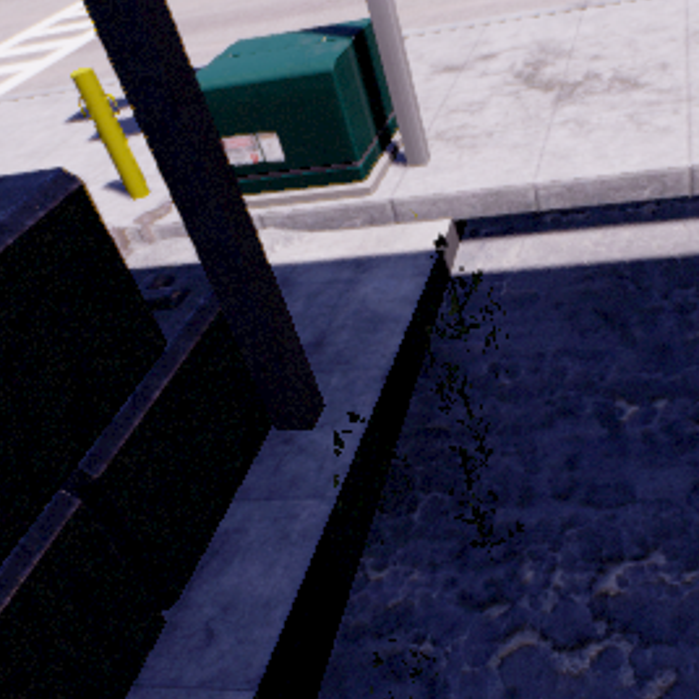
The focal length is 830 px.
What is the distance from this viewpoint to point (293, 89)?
7.39m

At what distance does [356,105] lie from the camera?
7582 mm

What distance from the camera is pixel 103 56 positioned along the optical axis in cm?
1689

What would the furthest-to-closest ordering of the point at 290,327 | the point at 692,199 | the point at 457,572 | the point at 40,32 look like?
the point at 40,32
the point at 692,199
the point at 290,327
the point at 457,572

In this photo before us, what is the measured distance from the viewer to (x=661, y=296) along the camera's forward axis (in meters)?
6.10

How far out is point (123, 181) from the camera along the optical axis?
9.01 meters

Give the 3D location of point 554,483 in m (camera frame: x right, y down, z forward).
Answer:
(1.27, 0.83, 4.95)

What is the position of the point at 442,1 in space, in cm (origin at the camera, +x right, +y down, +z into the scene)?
(160, -543, 1419)

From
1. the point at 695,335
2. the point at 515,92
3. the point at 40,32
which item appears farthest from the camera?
the point at 40,32

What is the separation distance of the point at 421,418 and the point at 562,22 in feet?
22.5

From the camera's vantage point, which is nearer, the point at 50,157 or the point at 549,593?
the point at 549,593

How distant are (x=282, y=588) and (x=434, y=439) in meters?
1.74

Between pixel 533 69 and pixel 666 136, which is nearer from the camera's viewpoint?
pixel 666 136

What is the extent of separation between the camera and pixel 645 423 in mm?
5110

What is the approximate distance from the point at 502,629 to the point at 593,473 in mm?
1217

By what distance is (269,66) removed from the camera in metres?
7.51

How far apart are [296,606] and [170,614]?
2.19 ft

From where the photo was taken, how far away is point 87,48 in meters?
17.8

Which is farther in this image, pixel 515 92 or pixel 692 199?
pixel 515 92

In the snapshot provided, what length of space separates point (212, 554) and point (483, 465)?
5.80ft

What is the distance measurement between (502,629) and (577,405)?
1.79 metres

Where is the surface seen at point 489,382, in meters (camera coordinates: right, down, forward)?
(1.02, 0.25, 5.92)

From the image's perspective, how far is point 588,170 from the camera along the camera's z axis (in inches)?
271
